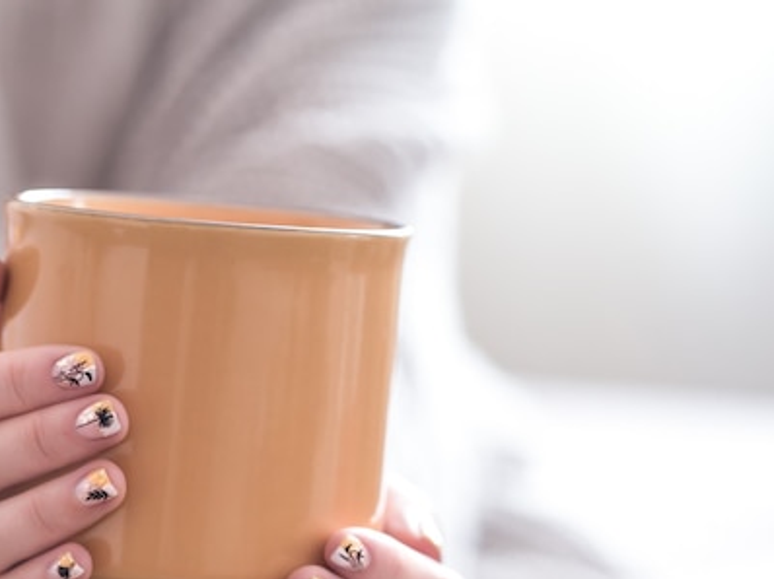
how long is the mug rim actually, not in the image
The object referred to as the mug rim is roughly 9.2 cm long.
So how far away from us is the beige mug located at (207, 426) in this picture?
The distance between the lens and the beige mug located at (207, 426) is 40.5 cm.
How far is the mug rim from where the picture was taken?
The mug rim sits 47.6 cm from the camera.
